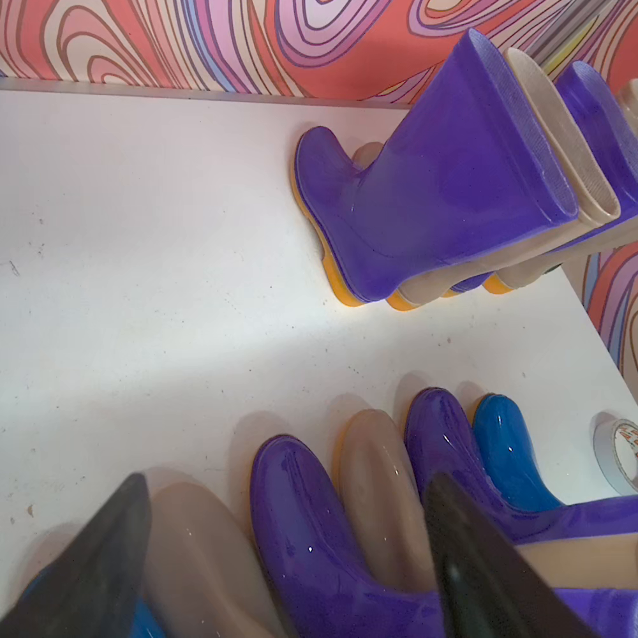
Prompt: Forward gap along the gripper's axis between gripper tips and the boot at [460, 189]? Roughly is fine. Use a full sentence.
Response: The gripper's remaining advance to be level with the boot at [460, 189] is 12 inches.

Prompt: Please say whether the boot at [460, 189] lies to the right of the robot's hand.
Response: yes

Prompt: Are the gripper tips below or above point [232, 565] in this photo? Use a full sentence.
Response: In the photo, the gripper tips are above point [232, 565].

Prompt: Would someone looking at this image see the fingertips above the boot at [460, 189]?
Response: No.

